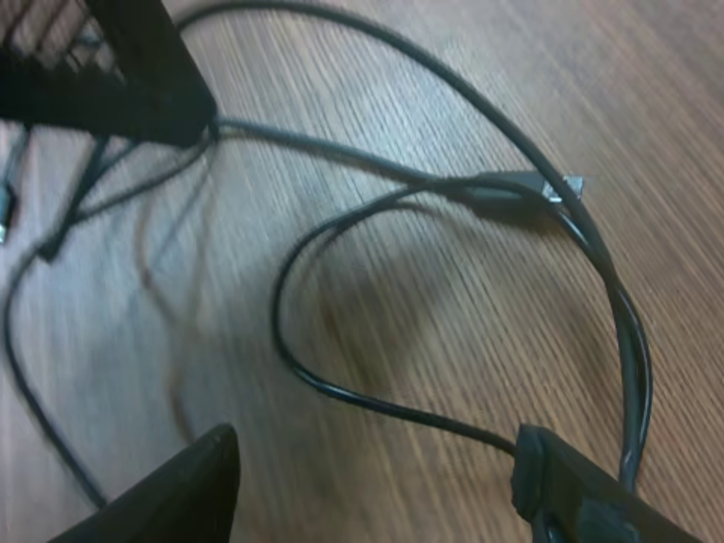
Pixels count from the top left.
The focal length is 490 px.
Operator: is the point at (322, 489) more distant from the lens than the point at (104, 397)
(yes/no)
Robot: no
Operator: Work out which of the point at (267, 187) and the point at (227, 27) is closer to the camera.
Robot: point at (267, 187)
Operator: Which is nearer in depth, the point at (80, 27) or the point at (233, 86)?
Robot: point at (80, 27)
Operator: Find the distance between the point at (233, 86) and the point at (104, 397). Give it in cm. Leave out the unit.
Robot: 14.3
